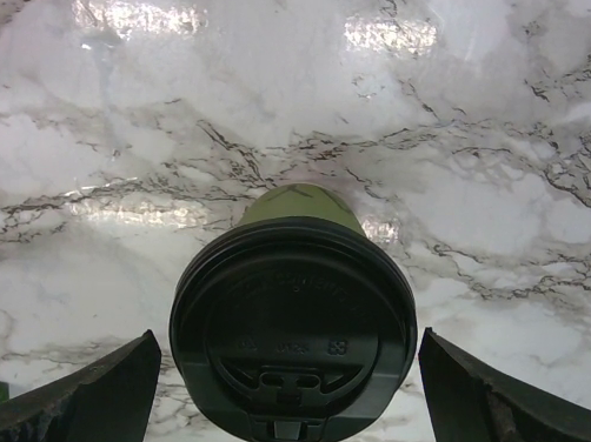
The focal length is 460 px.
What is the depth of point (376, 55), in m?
0.22
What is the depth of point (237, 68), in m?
0.22
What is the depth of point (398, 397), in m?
0.32
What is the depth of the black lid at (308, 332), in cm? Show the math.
Actual size ~ 8.5 cm
Edge pixels: (170, 332), (416, 332)
Size in pixels = 416 - 170 = 246 px
Distance from the camera = focal length * actual size / size in pixels = 460 * 8.5 / 246 = 15.9 cm
